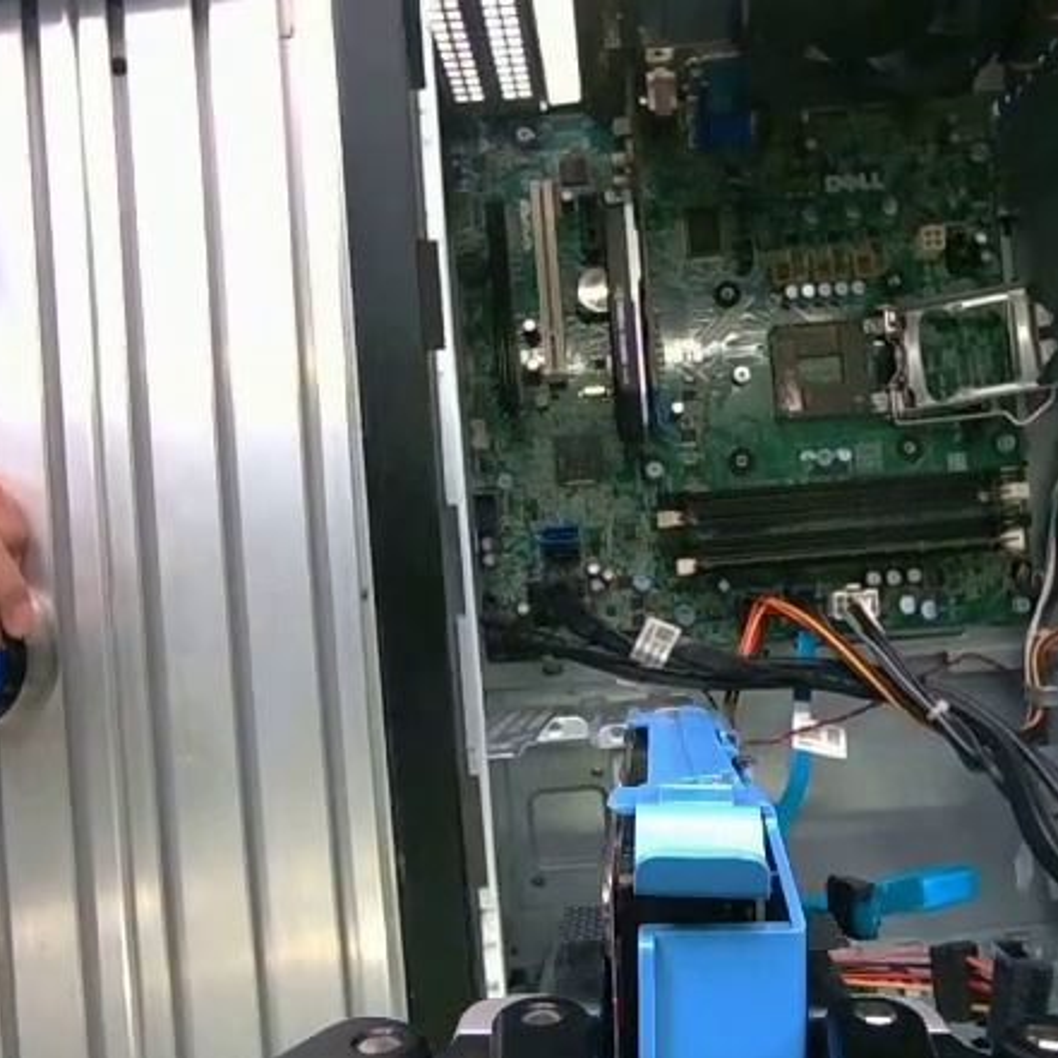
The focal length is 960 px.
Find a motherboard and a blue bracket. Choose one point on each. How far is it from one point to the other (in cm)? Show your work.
Motherboard: pixel (692, 281), depth ≈ 42.2 cm
Blue bracket: pixel (718, 984), depth ≈ 11.9 cm
Difference in the image plane ≈ 18.6 cm
Depth difference = 42.2 - 11.9 = 30.3 cm
Distance = √(difference in the image plane² + depth difference²) = √(18.6² + 30.3²) = 35.6 cm
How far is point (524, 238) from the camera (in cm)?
41.8
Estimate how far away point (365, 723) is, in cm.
43.6
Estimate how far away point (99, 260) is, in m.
0.442
